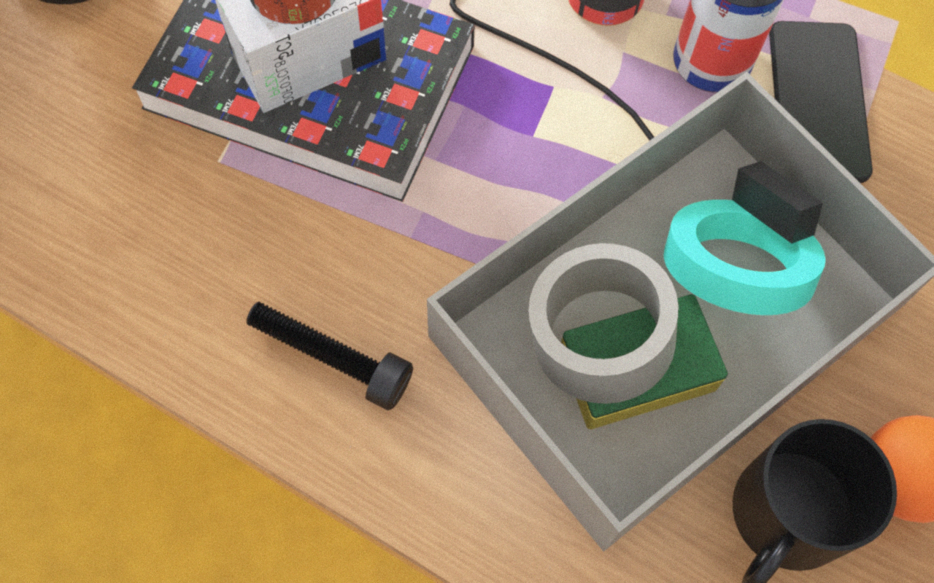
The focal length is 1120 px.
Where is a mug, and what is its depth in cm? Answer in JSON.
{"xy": [813, 497], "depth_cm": 79.0}
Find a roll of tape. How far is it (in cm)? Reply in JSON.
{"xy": [598, 277], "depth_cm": 79.4}
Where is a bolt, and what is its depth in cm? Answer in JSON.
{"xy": [337, 355], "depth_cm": 80.1}
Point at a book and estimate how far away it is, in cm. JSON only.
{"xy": [327, 122], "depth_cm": 86.5}
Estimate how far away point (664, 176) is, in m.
0.885
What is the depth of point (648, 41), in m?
0.936
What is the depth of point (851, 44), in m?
0.929
